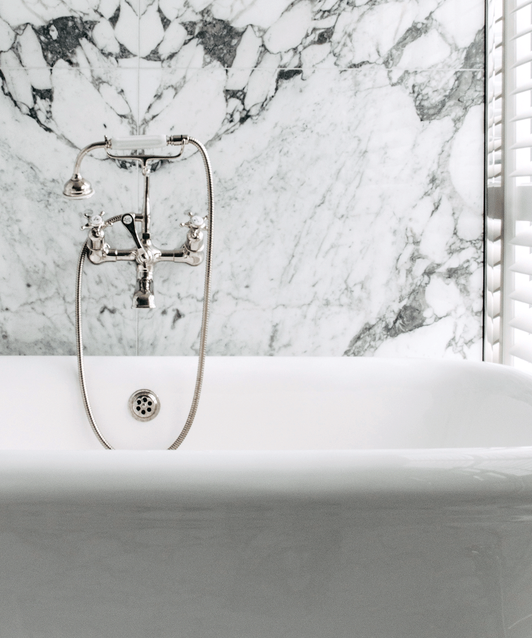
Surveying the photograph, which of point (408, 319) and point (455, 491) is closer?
point (455, 491)

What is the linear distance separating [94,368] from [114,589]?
2.88ft

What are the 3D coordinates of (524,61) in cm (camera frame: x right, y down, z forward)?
(56, -56, 175)

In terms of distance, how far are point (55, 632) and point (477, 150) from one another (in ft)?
4.93

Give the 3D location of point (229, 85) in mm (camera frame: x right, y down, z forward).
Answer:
(-87, -548, 1877)

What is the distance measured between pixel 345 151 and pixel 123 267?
60 cm

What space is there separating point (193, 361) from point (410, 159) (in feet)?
2.39

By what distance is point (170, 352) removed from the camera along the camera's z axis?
1919 mm

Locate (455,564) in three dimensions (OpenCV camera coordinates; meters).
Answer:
(0.22, 0.29, 0.90)

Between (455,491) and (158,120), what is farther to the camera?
(158,120)

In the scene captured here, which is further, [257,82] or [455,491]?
[257,82]

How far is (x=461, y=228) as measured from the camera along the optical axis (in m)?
1.94

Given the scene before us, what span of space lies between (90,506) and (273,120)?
1.26 metres

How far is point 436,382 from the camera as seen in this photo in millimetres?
1659

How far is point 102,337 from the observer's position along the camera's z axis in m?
1.90

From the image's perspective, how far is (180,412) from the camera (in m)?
1.71

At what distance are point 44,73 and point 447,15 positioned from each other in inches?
37.9

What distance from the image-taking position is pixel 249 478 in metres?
0.86

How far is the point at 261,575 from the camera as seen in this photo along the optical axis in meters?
0.89

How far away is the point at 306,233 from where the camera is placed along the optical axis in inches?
75.5

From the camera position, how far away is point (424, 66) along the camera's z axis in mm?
1916
